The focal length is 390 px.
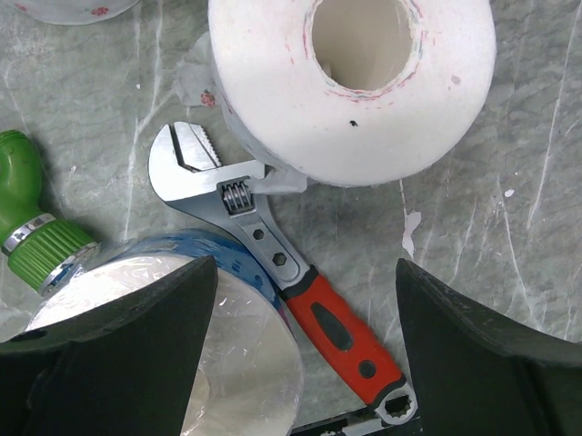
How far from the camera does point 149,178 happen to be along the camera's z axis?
24.8 centimetres

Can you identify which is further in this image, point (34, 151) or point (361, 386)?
point (361, 386)

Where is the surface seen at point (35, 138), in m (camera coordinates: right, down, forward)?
(-0.148, -0.046, 0.238)

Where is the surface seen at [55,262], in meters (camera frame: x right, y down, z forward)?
(-0.122, 0.024, 0.213)

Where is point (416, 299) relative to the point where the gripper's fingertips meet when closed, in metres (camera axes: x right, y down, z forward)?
(0.033, 0.007, -0.032)

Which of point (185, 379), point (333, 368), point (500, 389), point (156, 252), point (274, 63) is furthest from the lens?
point (333, 368)

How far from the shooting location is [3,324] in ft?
0.806

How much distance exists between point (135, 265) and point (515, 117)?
0.273m

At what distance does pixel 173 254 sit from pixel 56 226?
98 mm

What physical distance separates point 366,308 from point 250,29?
201 mm

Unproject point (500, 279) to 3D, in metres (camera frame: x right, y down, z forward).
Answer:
(0.160, 0.047, 0.287)

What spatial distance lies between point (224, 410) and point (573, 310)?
29.1 cm

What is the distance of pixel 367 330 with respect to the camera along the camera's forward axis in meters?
0.264

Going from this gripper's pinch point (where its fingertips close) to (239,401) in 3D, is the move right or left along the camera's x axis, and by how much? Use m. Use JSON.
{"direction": "left", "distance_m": 0.026}

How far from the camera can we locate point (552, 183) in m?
0.286

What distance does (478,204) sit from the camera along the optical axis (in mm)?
279

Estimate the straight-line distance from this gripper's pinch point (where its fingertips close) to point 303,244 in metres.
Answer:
0.116

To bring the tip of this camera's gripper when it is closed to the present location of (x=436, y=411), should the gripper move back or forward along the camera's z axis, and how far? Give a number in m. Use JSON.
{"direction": "back", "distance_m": 0.052}

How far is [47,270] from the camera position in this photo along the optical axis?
212 mm

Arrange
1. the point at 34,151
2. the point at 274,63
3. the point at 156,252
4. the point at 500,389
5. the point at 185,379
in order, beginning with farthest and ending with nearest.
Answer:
1. the point at 34,151
2. the point at 156,252
3. the point at 274,63
4. the point at 185,379
5. the point at 500,389

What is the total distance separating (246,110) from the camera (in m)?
0.140

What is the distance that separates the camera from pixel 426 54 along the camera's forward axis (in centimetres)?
14.6

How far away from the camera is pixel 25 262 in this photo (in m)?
0.212

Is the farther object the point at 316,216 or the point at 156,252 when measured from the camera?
the point at 316,216

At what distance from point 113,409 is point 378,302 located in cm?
22.3

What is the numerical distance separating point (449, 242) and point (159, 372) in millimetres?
235

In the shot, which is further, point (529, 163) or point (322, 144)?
point (529, 163)
